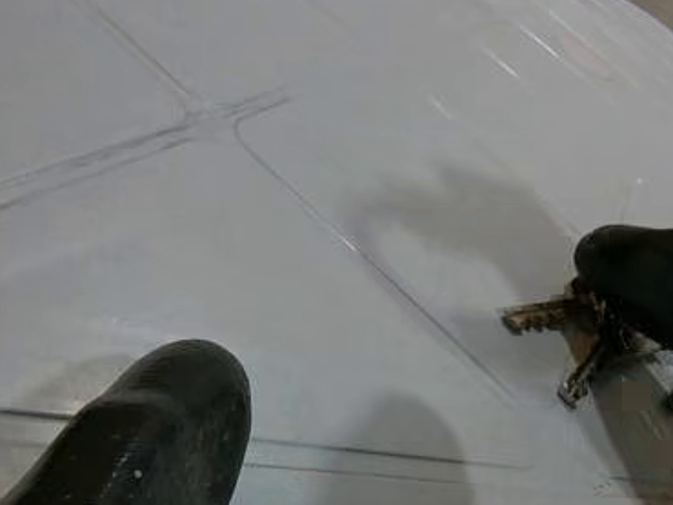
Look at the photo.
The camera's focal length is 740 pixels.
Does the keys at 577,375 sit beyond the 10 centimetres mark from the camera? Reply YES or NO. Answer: YES
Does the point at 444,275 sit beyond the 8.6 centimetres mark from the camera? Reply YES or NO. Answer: YES
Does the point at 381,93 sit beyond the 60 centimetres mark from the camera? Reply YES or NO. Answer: NO
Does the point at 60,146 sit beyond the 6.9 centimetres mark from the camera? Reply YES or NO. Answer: YES
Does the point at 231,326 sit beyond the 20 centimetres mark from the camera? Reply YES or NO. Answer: NO
